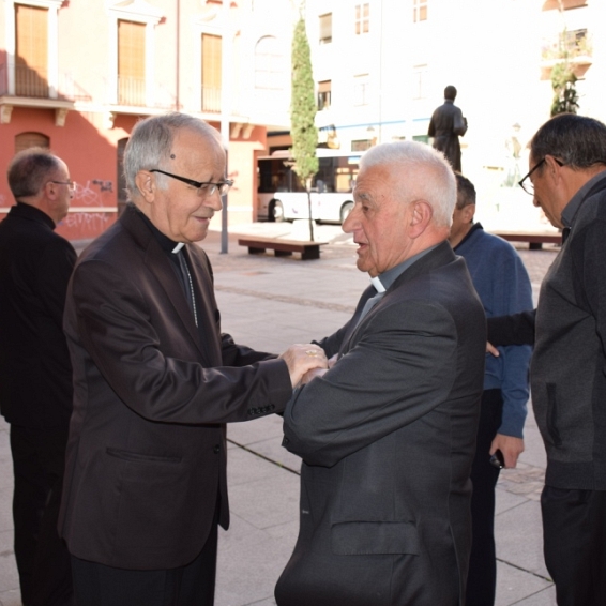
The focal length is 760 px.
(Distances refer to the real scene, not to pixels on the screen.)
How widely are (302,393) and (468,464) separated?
0.47 meters

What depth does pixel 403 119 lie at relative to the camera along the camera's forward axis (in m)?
35.2

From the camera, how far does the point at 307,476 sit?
6.42 feet

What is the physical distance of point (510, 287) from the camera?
10.5 feet

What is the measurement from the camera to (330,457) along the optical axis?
180 centimetres

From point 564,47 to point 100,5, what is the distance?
48.1ft

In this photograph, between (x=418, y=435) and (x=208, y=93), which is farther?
(x=208, y=93)

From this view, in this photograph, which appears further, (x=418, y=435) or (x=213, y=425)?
(x=213, y=425)

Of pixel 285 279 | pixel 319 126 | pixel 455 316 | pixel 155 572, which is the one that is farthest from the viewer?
pixel 319 126

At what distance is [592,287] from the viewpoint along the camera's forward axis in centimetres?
216

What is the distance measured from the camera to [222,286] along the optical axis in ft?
47.5

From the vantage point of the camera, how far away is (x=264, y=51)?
30.1 m

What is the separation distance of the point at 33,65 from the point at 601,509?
80.9ft

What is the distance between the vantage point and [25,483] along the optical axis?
11.2ft

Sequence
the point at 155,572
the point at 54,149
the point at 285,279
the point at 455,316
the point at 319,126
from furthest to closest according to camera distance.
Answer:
the point at 319,126 > the point at 54,149 > the point at 285,279 > the point at 155,572 > the point at 455,316

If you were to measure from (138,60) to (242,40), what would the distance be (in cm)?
449

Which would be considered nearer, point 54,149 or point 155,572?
point 155,572

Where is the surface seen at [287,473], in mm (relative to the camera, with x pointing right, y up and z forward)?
(-102, -1122, 5030)

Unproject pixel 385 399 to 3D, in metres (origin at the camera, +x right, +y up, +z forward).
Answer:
(0.19, -0.22, 1.75)

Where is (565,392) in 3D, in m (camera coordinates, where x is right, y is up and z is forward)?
(0.79, -0.27, 2.30)

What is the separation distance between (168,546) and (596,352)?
135 centimetres

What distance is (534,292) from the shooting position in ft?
42.7

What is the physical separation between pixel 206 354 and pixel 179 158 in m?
0.57
